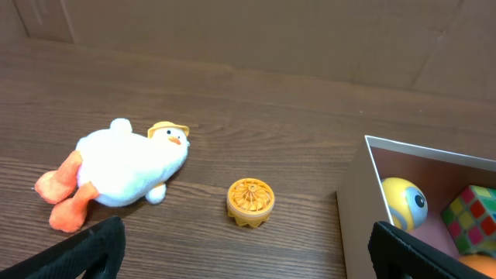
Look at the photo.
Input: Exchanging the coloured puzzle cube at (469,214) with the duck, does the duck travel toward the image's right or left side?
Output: Right
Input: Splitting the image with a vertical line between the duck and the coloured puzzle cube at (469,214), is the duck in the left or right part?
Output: Left
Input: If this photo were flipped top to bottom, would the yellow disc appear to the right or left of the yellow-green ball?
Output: Left
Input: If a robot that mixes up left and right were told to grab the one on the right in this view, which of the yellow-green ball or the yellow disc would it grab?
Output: The yellow disc
